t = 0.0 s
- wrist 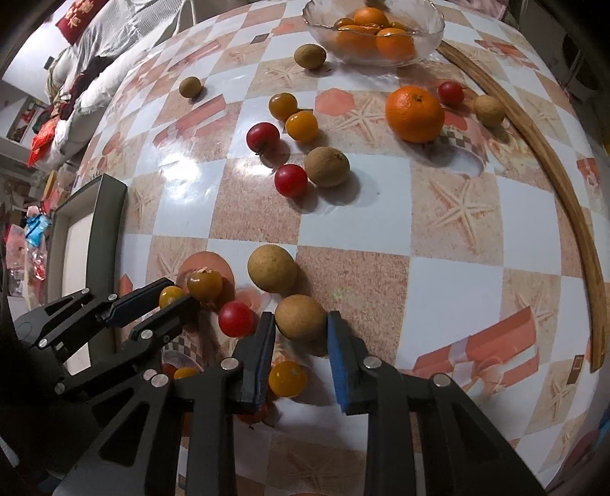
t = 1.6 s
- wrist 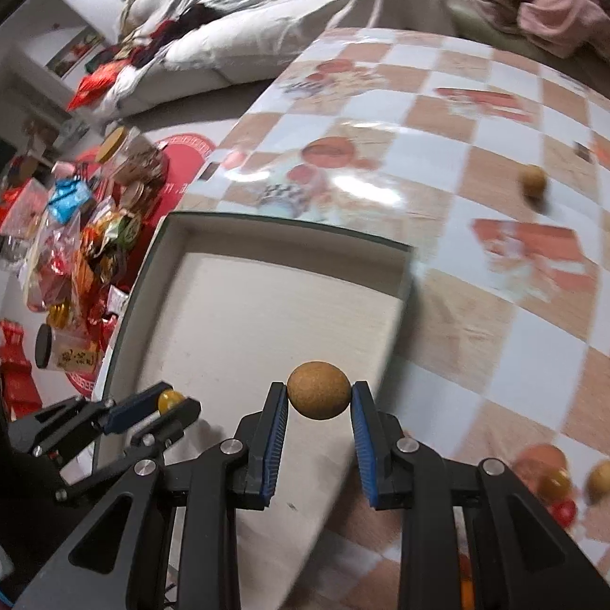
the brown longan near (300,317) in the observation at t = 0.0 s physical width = 2.4 cm
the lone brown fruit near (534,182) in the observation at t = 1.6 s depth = 14.9 cm
